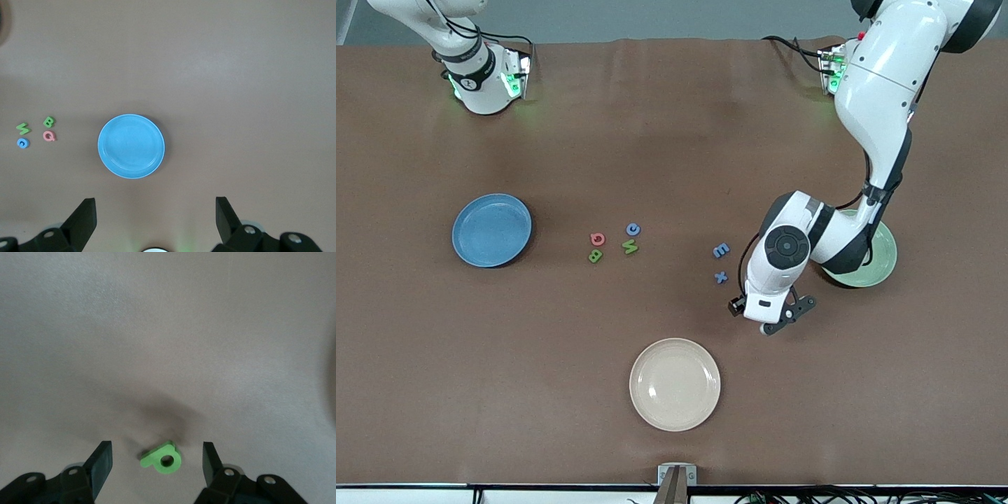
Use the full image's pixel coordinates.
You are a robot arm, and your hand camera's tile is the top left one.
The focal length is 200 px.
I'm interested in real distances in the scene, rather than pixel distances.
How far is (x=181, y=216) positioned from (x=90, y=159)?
1.132 feet

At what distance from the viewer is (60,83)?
23.46 inches

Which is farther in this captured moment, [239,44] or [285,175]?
[285,175]

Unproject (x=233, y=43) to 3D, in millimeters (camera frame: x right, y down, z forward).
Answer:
(176, -229, 554)

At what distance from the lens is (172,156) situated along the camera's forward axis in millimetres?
623

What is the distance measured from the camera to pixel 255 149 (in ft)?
1.994

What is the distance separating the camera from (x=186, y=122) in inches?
23.68

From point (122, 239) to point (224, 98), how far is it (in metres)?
0.573

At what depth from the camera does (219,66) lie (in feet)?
1.861

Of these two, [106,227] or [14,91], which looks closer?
[14,91]

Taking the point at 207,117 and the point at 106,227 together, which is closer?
the point at 207,117

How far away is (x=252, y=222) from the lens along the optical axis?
653 mm

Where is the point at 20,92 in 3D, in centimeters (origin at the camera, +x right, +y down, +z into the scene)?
(-44.9, -10.5, 60.6)

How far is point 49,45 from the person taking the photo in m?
0.577

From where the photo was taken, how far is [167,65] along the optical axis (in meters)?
0.573

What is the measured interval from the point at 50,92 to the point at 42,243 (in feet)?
1.986

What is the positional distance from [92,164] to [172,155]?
0.257 m
